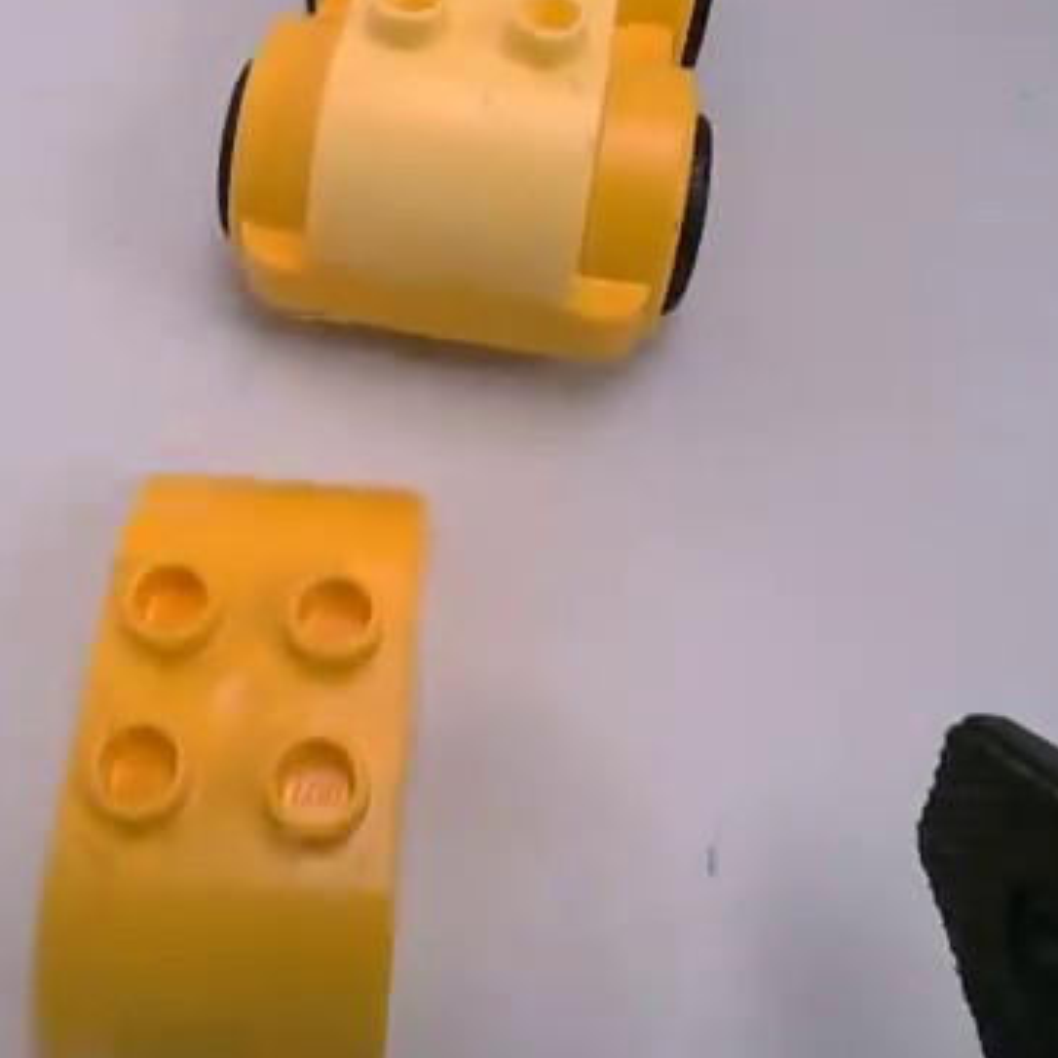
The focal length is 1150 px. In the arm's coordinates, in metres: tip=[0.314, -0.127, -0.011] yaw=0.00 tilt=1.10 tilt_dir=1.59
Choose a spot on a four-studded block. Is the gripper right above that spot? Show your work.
Four-studded block: pixel (238, 784)
Going straight down, the gripper lands at: (382, 809)
Error right in the image ≈ -0.013 m
Error up in the image ≈ 0.002 m
Image right, in the arm's axes = (cos(yaw), sin(yaw)) = (cos(0.00), sin(0.00)) = (1.000, 0.000)
Image up, in the arm's axes = (-sin(yaw), cos(yaw)) = (0.000, 1.000)
Move = error right × image right + error up × image up = -0.013 × (1.000, 0.000) + 0.002 × (0.000, 1.000) = (-0.013, 0.002) m
New position = tip + move = (0.314, -0.127) + (-0.013, 0.002) = (0.301, -0.125) m
Distance to move = √((-0.013)² + 0.002²) = 0.013 m
Lined up (within 0.02 m)? 0.013 < 0.02, so yes
